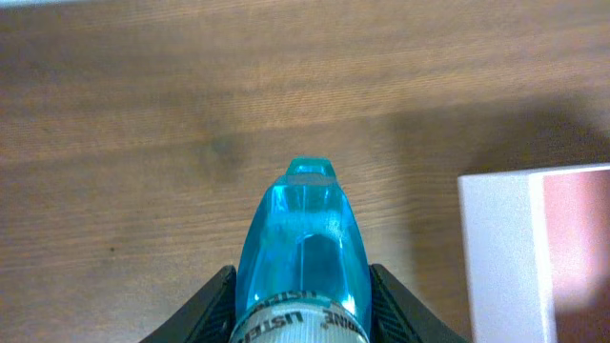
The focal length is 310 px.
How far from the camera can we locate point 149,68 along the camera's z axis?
28.7 cm

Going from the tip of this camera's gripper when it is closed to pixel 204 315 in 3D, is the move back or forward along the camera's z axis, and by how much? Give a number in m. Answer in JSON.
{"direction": "back", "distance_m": 0.029}

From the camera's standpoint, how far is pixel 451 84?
303mm

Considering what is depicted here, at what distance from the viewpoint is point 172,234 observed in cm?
28.4

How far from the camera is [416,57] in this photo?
302mm

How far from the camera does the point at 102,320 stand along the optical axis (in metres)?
0.28

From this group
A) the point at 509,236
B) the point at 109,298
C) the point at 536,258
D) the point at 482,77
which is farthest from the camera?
the point at 482,77

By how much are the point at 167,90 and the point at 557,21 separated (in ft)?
1.29

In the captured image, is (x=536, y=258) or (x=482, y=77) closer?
(x=536, y=258)

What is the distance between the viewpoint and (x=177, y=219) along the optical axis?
28.5 centimetres

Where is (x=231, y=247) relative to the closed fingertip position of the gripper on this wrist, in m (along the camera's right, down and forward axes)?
(-0.068, 0.036, 0.191)

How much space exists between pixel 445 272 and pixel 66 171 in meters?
0.37

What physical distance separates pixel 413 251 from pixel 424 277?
0.092ft

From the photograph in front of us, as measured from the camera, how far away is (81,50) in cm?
28.5

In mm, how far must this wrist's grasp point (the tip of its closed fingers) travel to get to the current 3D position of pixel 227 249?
207

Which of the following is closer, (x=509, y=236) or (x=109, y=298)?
(x=509, y=236)

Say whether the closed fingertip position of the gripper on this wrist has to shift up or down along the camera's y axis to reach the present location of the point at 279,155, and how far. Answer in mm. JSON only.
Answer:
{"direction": "up", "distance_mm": 49}

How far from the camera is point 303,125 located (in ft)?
0.96

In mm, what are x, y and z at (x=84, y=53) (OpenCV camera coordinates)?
(-206, -110, 285)

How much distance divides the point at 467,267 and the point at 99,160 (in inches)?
14.24

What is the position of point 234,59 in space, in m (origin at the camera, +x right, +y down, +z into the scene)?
(-0.067, -0.106, 0.292)

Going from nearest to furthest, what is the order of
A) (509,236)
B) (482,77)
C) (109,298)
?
(509,236)
(109,298)
(482,77)

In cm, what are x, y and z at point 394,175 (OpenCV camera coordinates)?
(8.5, 0.3, 29.7)

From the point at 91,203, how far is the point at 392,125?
11.41 inches

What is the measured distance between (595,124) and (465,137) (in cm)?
13.8

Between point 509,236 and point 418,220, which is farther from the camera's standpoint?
point 418,220

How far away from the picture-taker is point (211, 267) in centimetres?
28.5
